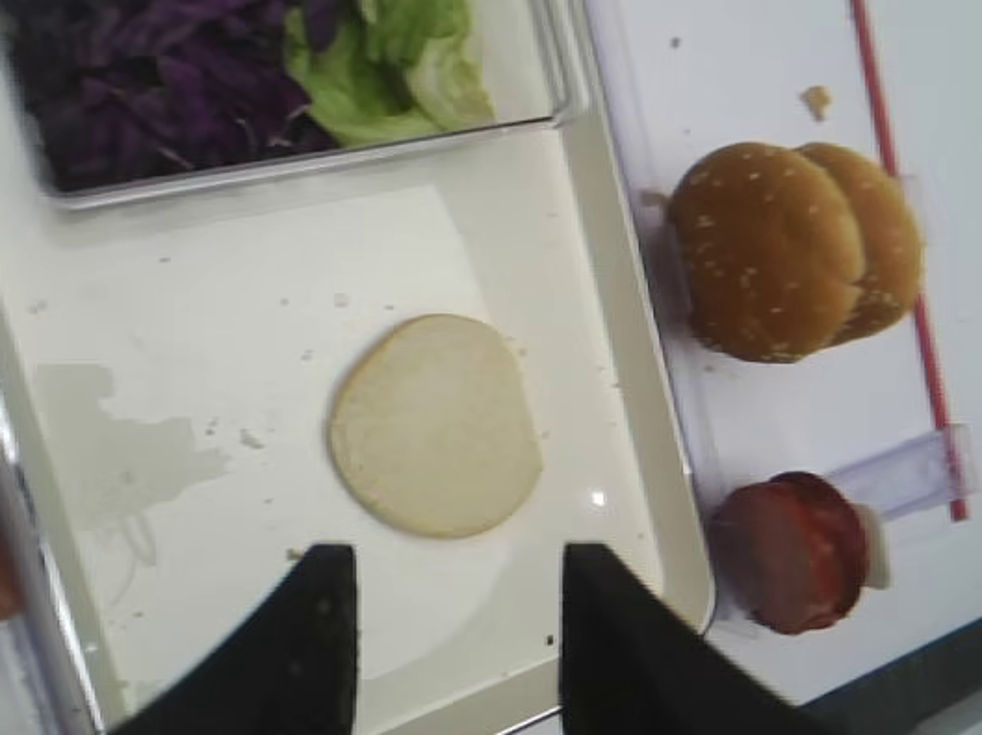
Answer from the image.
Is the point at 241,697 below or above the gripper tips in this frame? below
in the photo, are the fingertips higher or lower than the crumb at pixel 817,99 lower
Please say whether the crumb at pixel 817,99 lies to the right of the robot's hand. yes
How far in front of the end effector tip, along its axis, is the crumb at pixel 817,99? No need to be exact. about 37 centimetres
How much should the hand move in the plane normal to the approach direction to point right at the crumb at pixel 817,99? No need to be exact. 18 centimetres to the right / 4 centimetres up
